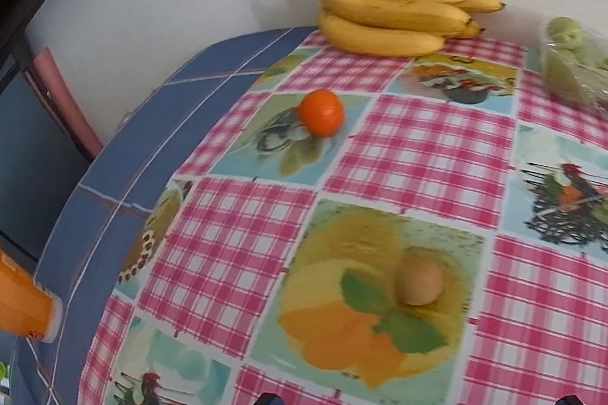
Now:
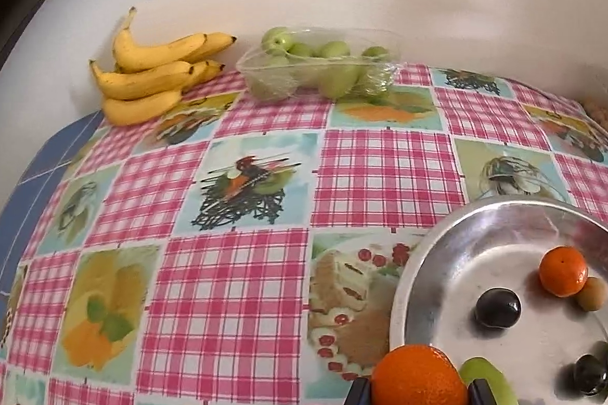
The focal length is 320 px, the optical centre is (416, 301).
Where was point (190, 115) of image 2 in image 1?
[460, 73]
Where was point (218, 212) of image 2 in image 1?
[559, 225]
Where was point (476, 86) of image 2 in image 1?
out of view
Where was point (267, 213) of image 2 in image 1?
out of view
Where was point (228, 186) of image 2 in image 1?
[561, 193]
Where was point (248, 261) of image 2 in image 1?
[605, 303]
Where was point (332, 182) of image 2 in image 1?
out of view
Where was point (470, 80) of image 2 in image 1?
out of view
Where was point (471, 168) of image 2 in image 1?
out of view
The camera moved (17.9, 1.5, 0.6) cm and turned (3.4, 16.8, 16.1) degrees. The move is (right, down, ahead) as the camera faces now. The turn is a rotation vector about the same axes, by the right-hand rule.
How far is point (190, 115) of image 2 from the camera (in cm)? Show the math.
In image 1: (460, 73)
Lens distortion: too large to triangulate
Depth by eye ~ 26.7 cm
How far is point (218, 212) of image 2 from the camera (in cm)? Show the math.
In image 1: (559, 225)
Lens distortion: too large to triangulate
Depth by eye ~ 21.4 cm
